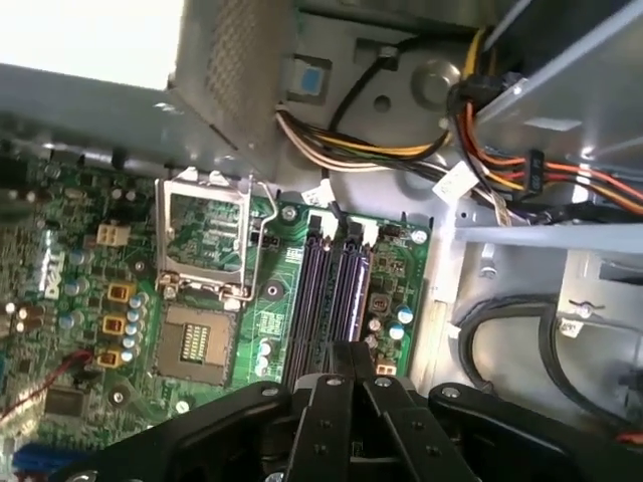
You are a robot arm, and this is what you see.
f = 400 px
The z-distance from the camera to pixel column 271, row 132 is 7.7 inches.
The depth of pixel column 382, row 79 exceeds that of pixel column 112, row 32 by 5.9 inches.
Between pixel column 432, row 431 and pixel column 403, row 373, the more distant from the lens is pixel column 403, row 373.
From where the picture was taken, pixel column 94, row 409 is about 8.7 inches away.
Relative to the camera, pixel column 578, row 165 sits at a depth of 8.0 inches.
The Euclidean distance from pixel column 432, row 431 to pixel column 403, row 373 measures 5.5 inches.
